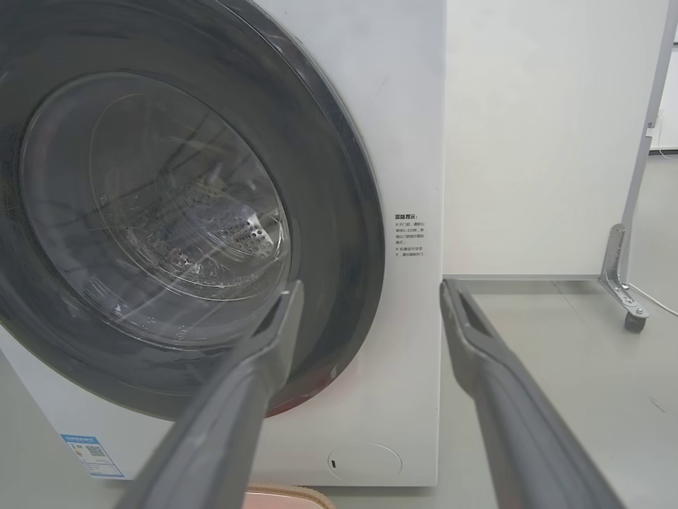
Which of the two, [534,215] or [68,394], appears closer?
[68,394]

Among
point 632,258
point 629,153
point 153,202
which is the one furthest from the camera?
point 632,258

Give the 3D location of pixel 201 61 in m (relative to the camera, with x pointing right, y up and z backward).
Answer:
(-0.116, 0.164, -0.323)

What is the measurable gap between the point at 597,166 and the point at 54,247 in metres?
1.145

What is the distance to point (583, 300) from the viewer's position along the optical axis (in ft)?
3.307

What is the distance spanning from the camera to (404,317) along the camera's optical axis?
1.337 feet

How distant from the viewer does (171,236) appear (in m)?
0.463

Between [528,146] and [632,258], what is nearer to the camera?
[528,146]

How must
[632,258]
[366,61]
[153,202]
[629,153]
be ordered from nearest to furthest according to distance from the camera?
[366,61] < [153,202] < [629,153] < [632,258]

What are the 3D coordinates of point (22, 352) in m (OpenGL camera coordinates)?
(-0.437, -0.136, -0.512)

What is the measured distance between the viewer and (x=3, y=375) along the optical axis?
1.029m

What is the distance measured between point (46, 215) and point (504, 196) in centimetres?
96.7

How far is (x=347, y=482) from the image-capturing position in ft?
1.764

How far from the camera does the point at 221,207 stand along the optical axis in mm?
436

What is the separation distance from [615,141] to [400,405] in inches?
35.52

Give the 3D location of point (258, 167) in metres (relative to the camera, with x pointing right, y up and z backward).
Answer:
(-0.083, 0.090, -0.383)

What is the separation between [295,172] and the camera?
34.7 cm

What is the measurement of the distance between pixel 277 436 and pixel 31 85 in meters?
0.492

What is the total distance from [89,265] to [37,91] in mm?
203

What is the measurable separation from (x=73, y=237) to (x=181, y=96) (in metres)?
0.242

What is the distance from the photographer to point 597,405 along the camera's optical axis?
0.643 m

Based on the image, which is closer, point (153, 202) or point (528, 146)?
point (153, 202)

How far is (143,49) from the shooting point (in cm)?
32.8
